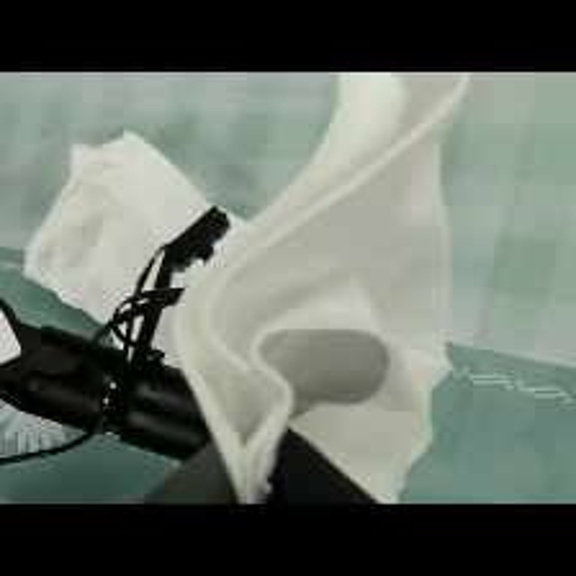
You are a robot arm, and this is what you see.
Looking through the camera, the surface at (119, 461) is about 517 millimetres away.
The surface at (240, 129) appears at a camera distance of 499 millimetres.
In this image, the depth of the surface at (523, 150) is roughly 390 millimetres.
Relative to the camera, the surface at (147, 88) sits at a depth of 554 millimetres.
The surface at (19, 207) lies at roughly 620 millimetres from the camera.
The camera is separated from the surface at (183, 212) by 515 millimetres.
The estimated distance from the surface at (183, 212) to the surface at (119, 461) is 226 millimetres.
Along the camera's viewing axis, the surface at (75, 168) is 572 millimetres out.
